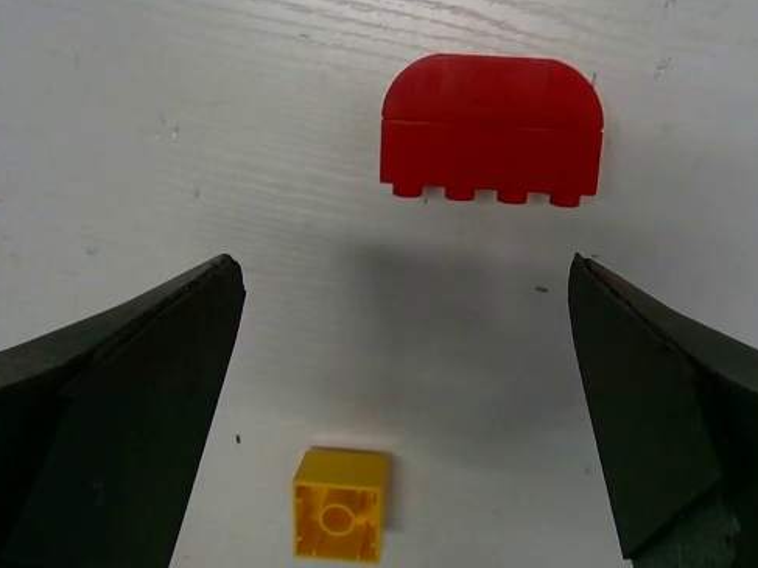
If the yellow lego at x=343, y=504 tows the red arched lego at x=492, y=128 behind it, which way is the pair heading in the image, right or left?
left

After a horizontal flip of the picture, which one should I tell a viewer is the rightmost, the yellow lego at x=343, y=504 or the red arched lego at x=492, y=128?
the yellow lego

